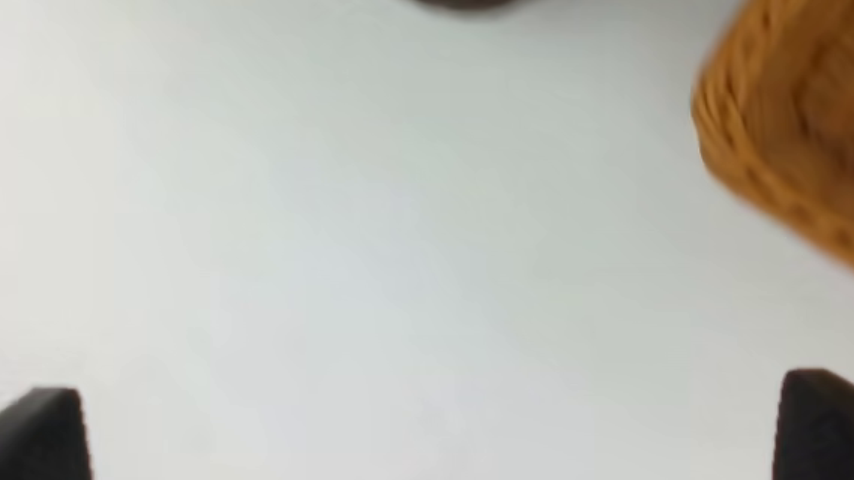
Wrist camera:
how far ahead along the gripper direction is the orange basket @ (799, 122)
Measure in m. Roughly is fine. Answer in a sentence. The forward offset of the orange basket @ (799, 122) from the gripper's fingertips along the tool axis is 0.18 metres.
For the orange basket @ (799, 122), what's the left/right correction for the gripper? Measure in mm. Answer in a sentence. To line the gripper up with the orange basket @ (799, 122), it needs to move 125 millimetres right.
